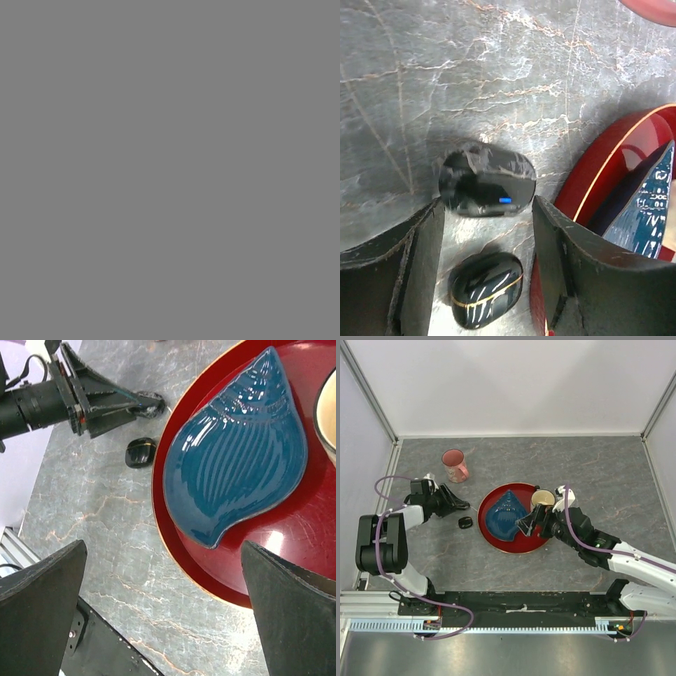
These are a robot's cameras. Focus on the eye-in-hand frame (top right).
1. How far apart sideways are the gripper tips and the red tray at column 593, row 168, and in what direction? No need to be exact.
For the fingers to line up with the red tray at column 593, row 168, the hand should shift 8 centimetres to the right.
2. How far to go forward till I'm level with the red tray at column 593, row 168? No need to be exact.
To be level with the red tray at column 593, row 168, the gripper must still advance 5 centimetres.
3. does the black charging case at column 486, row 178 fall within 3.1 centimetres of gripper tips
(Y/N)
Y
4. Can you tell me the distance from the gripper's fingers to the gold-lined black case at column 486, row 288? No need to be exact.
From the end effector fingertips to the gold-lined black case at column 486, row 288 it is 6 centimetres.
